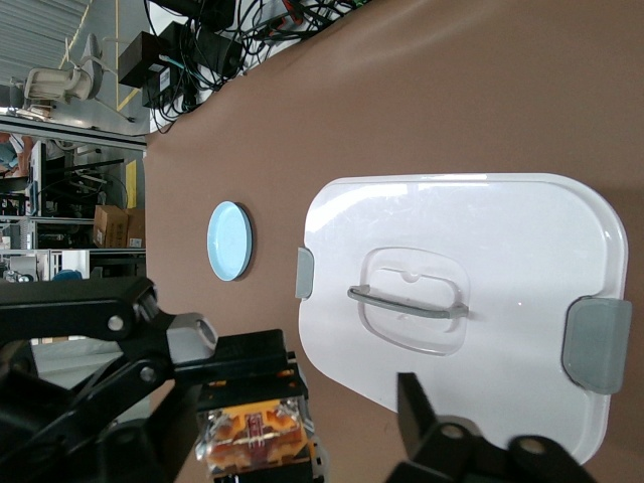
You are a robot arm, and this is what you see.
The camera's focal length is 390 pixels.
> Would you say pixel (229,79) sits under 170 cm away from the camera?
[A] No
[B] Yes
B
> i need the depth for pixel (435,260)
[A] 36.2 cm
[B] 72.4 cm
A
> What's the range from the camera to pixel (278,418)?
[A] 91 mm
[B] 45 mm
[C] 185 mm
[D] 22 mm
C
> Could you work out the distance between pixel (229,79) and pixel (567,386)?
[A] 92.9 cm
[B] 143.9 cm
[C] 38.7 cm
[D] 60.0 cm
A
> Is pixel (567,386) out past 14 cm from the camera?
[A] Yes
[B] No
A
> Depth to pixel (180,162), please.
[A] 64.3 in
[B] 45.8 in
B
